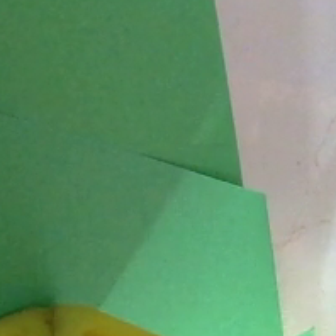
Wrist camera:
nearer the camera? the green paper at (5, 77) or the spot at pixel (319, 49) the green paper at (5, 77)
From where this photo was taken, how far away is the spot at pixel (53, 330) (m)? roughly 0.084 metres
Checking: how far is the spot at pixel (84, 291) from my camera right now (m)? roughly 0.098 metres
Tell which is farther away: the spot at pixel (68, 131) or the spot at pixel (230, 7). the spot at pixel (230, 7)
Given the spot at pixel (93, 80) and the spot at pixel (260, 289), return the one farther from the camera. the spot at pixel (260, 289)
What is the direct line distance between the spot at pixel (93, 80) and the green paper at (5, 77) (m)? roughly 0.014 metres
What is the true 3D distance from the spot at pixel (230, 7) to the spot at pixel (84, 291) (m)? roughly 0.049 metres
